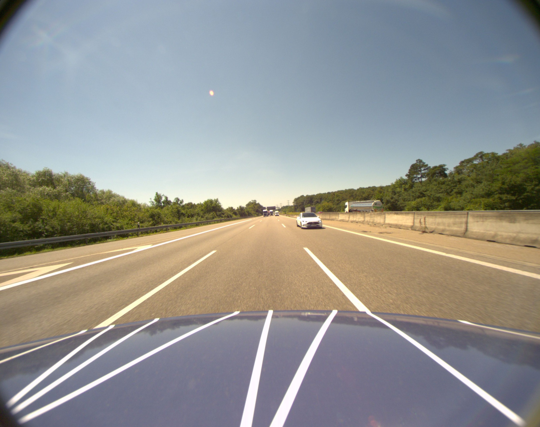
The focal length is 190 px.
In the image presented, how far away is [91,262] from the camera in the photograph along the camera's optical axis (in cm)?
754

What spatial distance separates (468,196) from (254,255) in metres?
43.5

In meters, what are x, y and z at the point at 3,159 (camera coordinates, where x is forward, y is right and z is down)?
(30.07, -42.42, -8.89)

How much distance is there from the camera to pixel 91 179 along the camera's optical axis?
36.5m

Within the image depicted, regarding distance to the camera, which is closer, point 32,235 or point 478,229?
point 478,229

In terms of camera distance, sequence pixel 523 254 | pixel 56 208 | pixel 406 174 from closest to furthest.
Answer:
pixel 523 254 → pixel 56 208 → pixel 406 174

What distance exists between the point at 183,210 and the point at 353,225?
88.7 feet

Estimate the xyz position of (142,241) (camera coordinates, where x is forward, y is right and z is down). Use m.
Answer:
(13.89, -9.42, 1.91)

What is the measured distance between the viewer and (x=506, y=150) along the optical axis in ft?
200

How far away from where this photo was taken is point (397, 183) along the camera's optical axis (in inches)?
2933

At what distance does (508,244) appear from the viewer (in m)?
6.83

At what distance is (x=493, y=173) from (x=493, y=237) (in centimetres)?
4890

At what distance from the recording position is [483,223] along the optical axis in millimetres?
7849

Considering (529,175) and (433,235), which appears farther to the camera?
(529,175)

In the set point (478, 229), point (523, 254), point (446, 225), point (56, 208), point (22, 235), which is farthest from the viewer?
point (56, 208)

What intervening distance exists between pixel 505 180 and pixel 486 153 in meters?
48.7

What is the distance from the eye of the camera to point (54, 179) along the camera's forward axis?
30.2 m

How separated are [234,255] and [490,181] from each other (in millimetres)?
55613

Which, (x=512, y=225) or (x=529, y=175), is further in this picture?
(x=529, y=175)

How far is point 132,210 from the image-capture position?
82.9 feet

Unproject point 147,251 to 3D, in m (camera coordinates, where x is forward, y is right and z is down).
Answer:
(9.39, -6.13, 1.77)

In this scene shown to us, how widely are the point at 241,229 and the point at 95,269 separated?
14.4m

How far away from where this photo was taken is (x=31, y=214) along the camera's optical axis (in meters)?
13.1
